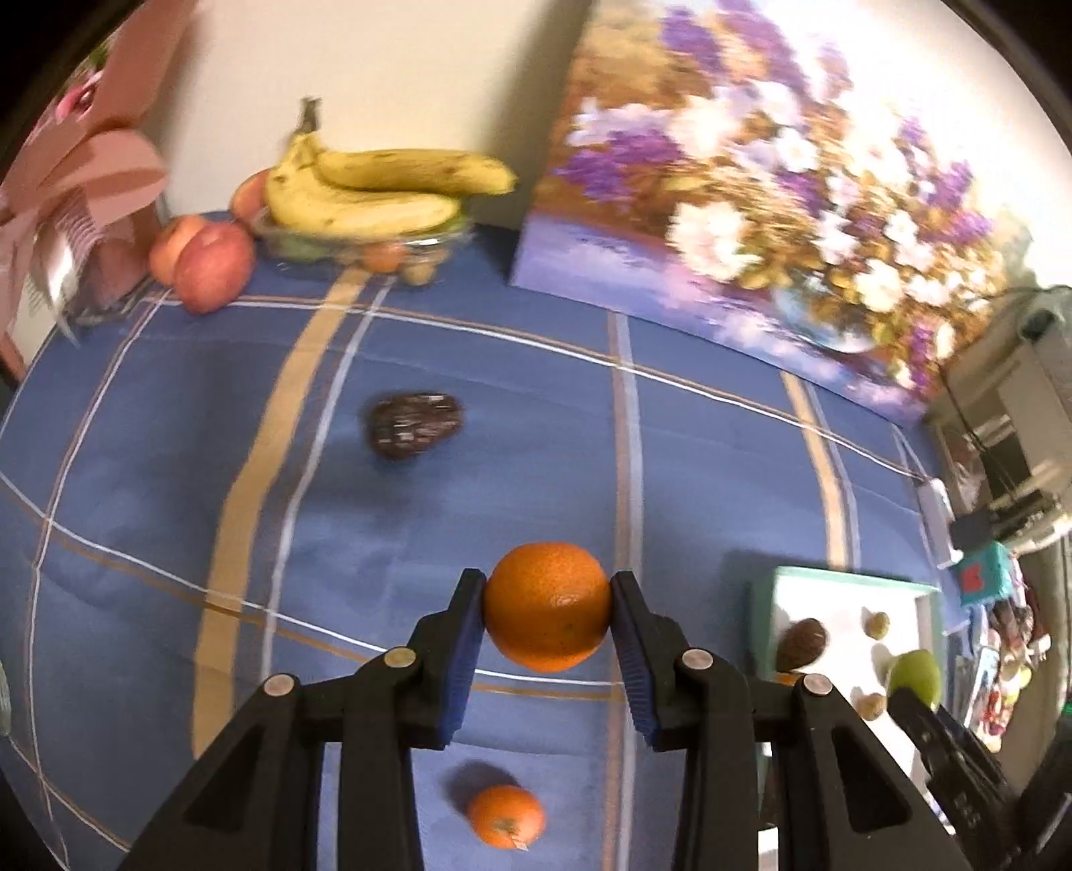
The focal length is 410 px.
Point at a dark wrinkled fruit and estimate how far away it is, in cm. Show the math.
Position in the image: (407, 425)
Edge pixels: (369, 435), (461, 410)
Apparent span = sqrt((461 - 369)^2 + (435 - 410)^2) = 95 px
Physical span: about 5.5 cm
Distance = focal length * physical span / apparent span = 410 * 5.5 / 95 = 23.7 cm
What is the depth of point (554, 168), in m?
0.242
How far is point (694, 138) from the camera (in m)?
0.213
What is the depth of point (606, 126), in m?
0.214
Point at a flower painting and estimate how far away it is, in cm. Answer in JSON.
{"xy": [731, 191], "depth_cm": 24.3}
